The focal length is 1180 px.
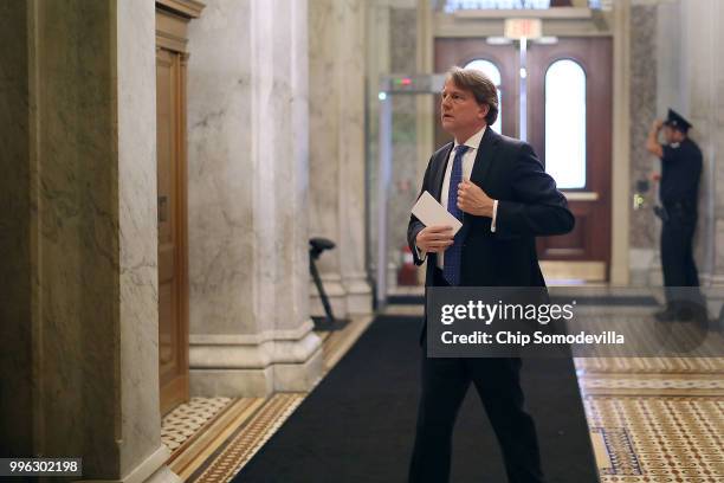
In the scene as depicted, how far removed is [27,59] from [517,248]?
5.94 ft

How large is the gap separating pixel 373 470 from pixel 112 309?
1.47 meters

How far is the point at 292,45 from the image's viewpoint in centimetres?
715

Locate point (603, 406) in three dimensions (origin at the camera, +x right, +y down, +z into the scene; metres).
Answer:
(1.33, 0.91, 6.54)

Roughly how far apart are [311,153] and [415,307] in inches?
77.0

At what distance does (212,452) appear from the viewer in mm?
5438

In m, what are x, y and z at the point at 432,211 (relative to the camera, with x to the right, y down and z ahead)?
(0.22, -0.10, 3.74)

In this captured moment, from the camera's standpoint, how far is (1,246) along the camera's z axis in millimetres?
4160

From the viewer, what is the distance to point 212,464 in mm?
5211

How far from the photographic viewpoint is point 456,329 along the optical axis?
146 inches

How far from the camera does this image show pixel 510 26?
1202 centimetres

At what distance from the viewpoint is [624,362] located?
824 cm

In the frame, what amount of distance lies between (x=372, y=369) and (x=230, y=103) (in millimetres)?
2149

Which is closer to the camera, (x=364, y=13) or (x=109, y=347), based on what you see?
(x=109, y=347)

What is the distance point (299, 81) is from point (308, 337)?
5.20 feet

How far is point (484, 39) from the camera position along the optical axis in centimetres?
1227

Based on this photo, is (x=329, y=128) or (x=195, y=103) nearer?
(x=195, y=103)

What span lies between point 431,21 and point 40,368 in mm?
9027

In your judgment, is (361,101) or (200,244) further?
(361,101)

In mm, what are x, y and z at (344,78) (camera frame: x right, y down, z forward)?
(-152, -1441, 10492)

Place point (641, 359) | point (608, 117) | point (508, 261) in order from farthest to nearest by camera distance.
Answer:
point (608, 117) > point (641, 359) > point (508, 261)

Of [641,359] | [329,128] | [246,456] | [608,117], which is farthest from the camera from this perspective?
[608,117]

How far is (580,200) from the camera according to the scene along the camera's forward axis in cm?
1248
